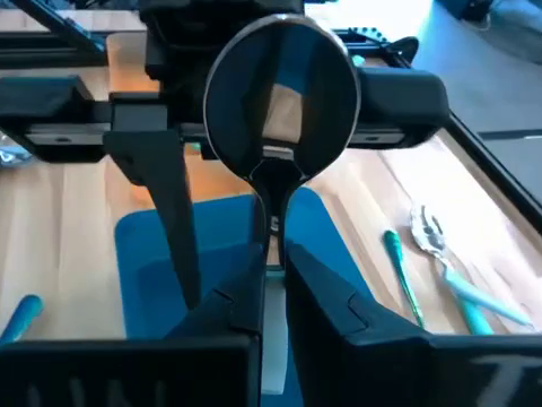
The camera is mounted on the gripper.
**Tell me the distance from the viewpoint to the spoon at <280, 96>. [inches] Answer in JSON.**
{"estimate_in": 4.1}

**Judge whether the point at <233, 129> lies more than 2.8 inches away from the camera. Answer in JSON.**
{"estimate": true}

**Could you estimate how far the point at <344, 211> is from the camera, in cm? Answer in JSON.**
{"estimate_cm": 43.3}

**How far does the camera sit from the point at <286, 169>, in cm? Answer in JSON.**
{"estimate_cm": 11.1}

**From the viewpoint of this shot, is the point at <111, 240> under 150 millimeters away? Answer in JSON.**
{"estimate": false}

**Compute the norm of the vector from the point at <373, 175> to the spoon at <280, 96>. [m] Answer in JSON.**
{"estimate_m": 0.399}

